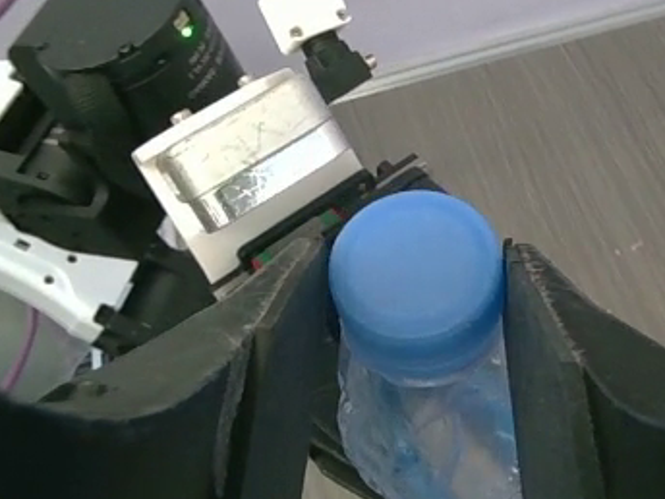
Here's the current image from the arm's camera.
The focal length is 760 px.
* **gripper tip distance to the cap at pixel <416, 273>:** 0.012m.
